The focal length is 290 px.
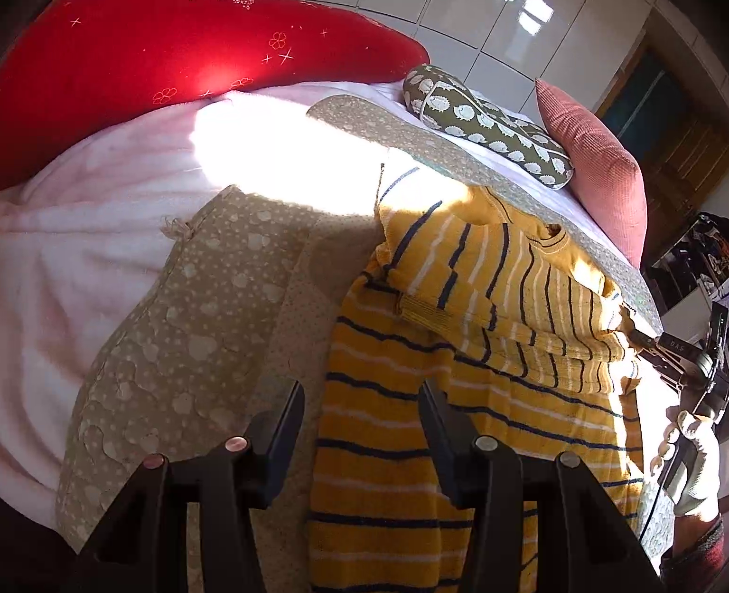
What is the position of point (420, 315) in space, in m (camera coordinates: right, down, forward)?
(0.039, 0.013, 0.201)

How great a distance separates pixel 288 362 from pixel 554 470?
0.152 meters

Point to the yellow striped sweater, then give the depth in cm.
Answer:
(459,372), 19.5 cm

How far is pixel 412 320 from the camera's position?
0.201 metres

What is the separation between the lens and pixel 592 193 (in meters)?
0.468

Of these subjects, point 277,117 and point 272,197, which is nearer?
point 272,197

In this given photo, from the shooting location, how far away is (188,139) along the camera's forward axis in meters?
0.276

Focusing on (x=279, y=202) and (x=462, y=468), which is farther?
(x=279, y=202)

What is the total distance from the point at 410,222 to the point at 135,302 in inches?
8.35

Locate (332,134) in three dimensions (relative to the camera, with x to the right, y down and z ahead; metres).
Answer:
(-0.040, -0.206, 0.329)

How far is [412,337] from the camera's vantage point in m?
0.200

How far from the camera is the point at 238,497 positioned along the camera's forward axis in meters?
0.053

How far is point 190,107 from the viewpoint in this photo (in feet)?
1.051

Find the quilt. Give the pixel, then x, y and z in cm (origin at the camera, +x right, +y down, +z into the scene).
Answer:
(174,334), at (-11.7, 2.2, 15.0)

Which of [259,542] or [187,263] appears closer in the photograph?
[259,542]

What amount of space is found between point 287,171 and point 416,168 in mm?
158

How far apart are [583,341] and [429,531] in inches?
9.69

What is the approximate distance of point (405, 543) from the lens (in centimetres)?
10.7

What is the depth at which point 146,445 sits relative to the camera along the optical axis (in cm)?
10.6
